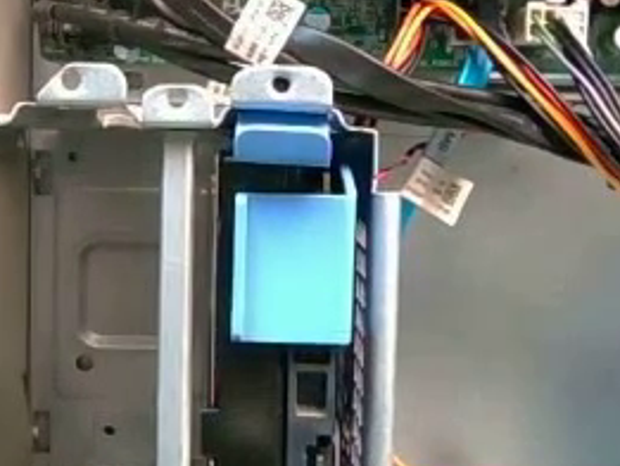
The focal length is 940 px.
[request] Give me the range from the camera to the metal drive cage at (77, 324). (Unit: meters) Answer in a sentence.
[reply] From where the picture was taken, the metal drive cage at (77, 324) is about 0.319 m away.
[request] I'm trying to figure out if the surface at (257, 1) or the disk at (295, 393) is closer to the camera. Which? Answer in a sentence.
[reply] In this photo, of the surface at (257, 1) and the disk at (295, 393), the one closer to the camera is the disk at (295, 393).
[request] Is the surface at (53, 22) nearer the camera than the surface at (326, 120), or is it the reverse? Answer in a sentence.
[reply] In the depth comparison of the surface at (53, 22) and the surface at (326, 120), the closer one is the surface at (326, 120).
